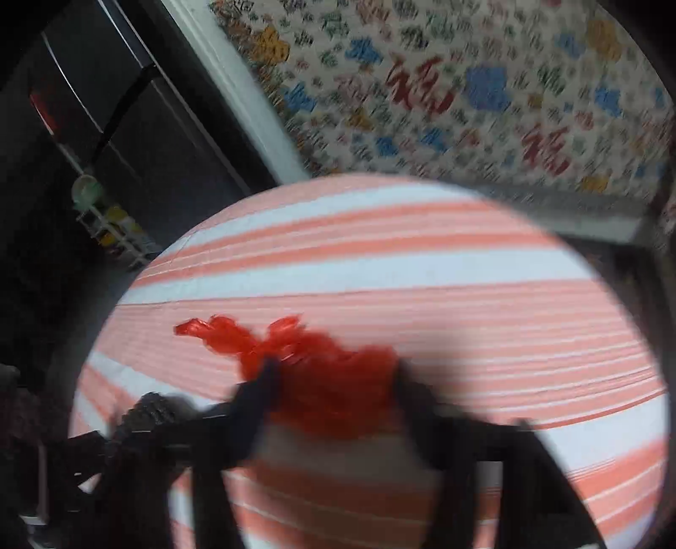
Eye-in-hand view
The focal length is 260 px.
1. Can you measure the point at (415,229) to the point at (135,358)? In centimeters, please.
27.0 centimetres
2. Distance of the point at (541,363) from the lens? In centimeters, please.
9.2 centimetres
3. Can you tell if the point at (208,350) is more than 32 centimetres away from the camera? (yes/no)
No
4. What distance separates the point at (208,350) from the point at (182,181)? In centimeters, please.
64.9 centimetres
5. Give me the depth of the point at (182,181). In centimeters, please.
60.0 centimetres
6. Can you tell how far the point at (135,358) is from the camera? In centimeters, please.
19.6 centimetres
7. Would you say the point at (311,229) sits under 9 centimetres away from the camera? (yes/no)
No
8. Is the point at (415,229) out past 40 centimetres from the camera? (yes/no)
No
